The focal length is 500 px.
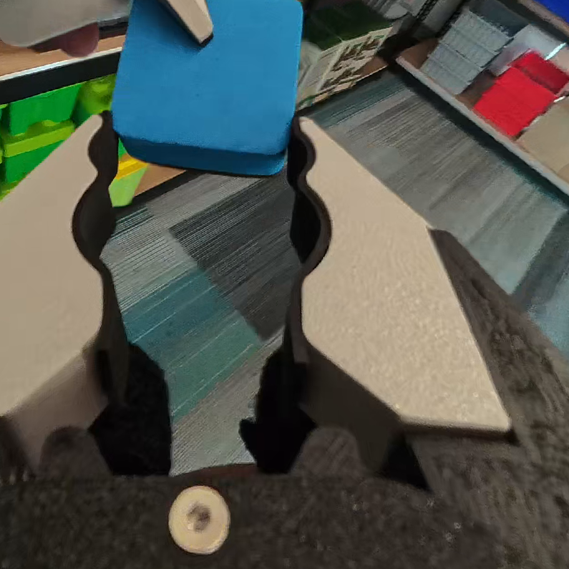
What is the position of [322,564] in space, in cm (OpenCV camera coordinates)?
(0.3, 2.4, 5.5)

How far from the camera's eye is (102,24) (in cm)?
84.7

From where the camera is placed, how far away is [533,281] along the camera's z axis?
2.262m

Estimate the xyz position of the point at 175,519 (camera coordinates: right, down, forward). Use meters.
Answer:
(-0.012, 0.022, 0.056)

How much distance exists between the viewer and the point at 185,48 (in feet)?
0.420

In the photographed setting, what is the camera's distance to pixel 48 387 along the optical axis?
6.6 cm

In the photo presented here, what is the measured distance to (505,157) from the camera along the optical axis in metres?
2.747

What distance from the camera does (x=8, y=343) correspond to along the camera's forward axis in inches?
2.75

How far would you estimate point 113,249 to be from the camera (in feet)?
4.778

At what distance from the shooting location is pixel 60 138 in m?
1.081

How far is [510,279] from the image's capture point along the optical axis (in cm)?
220.4
